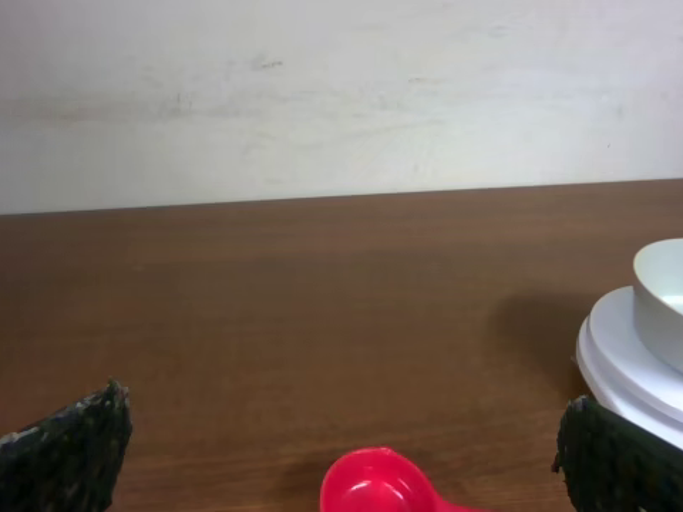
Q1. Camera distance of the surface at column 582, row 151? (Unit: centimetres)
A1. 61 centimetres

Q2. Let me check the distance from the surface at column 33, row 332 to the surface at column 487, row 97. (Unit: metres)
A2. 0.54 metres

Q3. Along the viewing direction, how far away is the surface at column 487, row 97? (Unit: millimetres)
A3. 571 millimetres

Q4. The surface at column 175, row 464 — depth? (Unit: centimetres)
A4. 28 centimetres

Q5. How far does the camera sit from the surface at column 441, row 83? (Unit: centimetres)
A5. 56 centimetres

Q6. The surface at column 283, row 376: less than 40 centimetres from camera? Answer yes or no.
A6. yes

